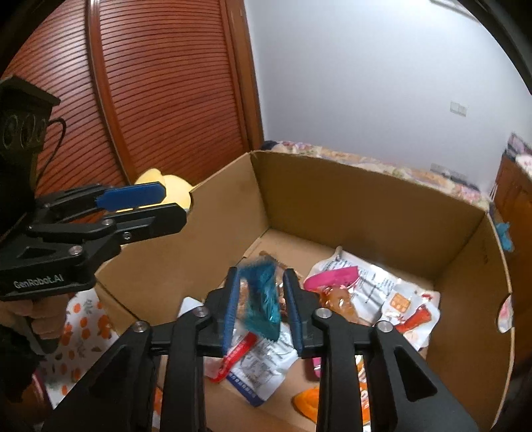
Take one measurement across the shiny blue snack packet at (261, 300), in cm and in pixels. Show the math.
Physical span ~ 1.7 cm
Opposite edges: (247, 302), (278, 299)
Apparent span = sqrt((278 - 247)**2 + (302 - 299)**2) = 31 px
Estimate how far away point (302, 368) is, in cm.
15.6
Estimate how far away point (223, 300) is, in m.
0.088
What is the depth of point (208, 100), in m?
0.838
